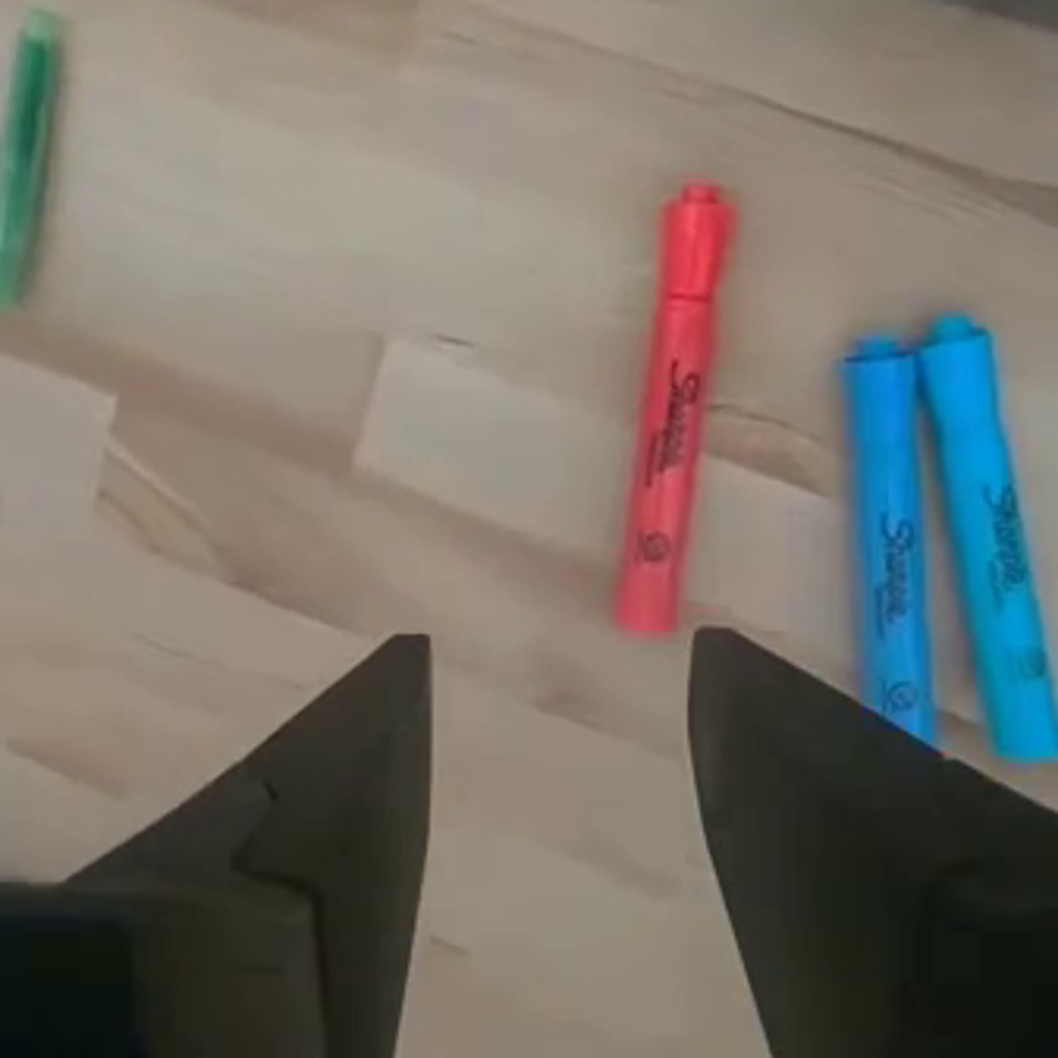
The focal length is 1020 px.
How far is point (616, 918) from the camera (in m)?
0.327
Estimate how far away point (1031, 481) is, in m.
0.271
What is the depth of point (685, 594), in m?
0.298
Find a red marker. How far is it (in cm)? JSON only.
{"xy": [670, 400], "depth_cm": 26.8}
